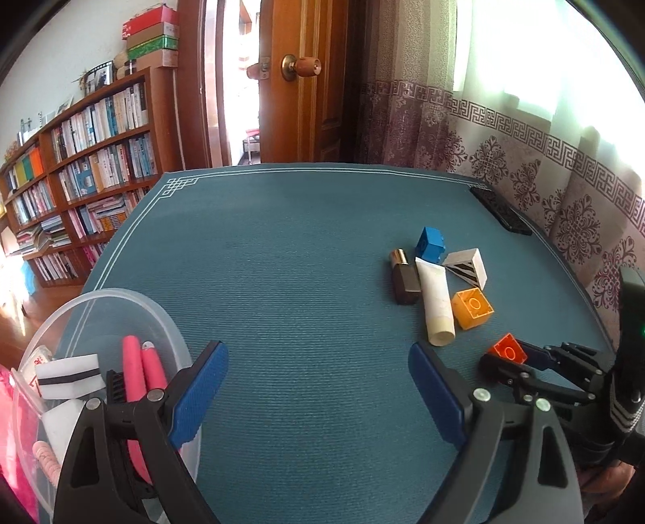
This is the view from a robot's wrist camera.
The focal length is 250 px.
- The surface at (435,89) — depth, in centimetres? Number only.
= 42.8
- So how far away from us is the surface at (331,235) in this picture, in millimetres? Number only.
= 287
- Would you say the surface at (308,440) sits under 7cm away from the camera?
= No.
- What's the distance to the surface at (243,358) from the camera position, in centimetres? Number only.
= 17.3
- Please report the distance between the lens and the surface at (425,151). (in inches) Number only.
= 21.5
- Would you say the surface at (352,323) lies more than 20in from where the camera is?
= No.
